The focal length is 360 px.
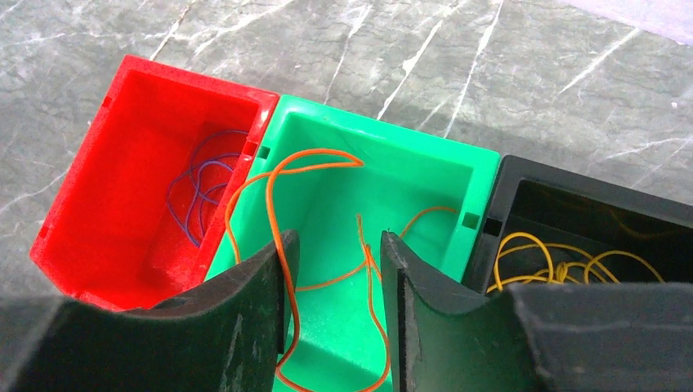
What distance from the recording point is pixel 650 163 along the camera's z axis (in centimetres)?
22.0

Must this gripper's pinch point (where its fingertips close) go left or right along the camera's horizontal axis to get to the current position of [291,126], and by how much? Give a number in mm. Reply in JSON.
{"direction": "left", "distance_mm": 28}

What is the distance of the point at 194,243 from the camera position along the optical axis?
27.4cm

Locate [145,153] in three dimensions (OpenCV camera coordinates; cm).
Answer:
(-15.1, -3.0, 25.6)

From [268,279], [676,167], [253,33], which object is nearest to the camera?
[268,279]

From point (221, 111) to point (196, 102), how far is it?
0.71 inches

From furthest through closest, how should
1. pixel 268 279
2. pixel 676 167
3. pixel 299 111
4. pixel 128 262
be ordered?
pixel 128 262 > pixel 676 167 > pixel 299 111 > pixel 268 279

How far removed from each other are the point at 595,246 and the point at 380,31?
0.706 ft

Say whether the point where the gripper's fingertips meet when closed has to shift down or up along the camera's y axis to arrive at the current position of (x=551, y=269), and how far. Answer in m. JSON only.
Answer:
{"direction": "down", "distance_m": 0.022}

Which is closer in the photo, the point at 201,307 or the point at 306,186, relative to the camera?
the point at 201,307

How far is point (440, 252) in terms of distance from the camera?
23.5 centimetres

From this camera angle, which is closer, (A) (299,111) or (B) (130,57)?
(A) (299,111)

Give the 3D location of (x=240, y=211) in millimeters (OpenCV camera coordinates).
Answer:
(-60, 9, 188)

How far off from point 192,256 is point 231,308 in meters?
0.230

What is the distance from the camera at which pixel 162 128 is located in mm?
263

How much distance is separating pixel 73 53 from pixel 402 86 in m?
0.340

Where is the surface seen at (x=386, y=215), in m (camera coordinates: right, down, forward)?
(0.024, 0.015, 0.249)

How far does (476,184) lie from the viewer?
0.538 feet

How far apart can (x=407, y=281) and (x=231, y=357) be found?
0.043 m

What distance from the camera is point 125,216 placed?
257mm

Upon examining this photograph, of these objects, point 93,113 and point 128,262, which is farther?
point 93,113

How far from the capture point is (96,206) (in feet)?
0.771

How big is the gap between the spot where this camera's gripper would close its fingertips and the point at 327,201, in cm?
11.2

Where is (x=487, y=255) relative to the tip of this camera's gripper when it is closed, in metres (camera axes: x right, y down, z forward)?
(0.065, 0.008, 0.007)

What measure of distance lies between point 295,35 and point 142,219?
194 millimetres

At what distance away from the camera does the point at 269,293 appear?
98mm

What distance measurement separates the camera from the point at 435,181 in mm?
213
